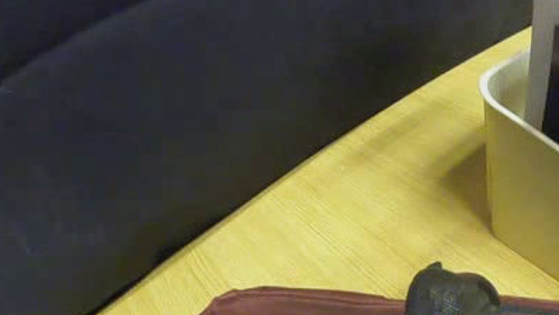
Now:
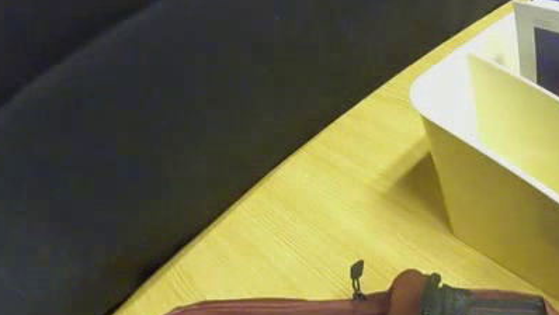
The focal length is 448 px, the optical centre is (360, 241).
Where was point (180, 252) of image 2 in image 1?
[203, 235]
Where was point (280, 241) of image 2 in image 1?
[311, 230]
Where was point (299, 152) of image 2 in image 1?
[335, 144]
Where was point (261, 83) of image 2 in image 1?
[314, 66]
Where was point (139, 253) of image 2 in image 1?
[162, 232]
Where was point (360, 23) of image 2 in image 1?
[413, 19]
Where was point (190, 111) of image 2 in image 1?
[240, 85]
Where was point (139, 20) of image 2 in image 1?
out of view
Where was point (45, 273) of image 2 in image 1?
[61, 241]
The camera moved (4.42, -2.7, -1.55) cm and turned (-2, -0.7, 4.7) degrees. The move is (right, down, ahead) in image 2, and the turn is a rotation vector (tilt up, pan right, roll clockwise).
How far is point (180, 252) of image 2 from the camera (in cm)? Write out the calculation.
In image 1: (203, 235)
Lens distortion: too large to triangulate
Estimated depth ≈ 55.1 cm
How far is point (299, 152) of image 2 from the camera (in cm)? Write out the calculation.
In image 1: (335, 144)
Lens distortion: too large to triangulate
Estimated depth ≈ 60.4 cm
